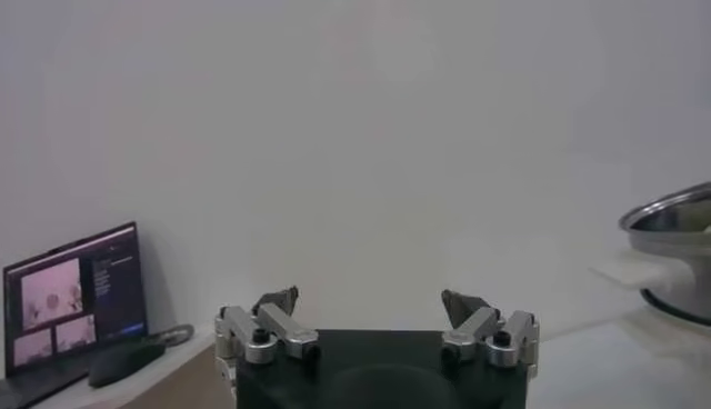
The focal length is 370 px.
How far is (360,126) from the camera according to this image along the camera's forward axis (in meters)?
0.699

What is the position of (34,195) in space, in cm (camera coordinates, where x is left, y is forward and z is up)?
(76.5, 86.6, 3.7)

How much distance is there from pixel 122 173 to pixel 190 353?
478mm

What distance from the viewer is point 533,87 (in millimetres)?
637

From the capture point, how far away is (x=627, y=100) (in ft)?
2.001

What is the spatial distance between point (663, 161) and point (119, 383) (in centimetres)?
88.5

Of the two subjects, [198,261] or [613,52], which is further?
[198,261]

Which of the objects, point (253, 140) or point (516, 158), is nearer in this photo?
point (516, 158)

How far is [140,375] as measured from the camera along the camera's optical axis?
19.32 inches

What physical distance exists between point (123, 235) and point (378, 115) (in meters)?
0.602

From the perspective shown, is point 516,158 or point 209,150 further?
point 209,150

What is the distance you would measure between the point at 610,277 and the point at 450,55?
49.1 centimetres

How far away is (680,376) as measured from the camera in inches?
16.82

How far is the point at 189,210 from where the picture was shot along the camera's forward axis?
77.9cm

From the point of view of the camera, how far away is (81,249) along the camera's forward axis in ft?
2.675

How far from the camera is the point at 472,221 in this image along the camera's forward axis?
66.1cm

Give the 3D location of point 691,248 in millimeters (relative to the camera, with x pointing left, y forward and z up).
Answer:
(-245, 265, -28)

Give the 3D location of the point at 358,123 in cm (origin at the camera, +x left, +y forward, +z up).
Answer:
(-0.5, 70.0, 16.5)

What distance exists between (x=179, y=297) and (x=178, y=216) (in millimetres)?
175

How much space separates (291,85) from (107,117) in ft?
1.456

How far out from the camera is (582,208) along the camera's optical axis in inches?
24.62
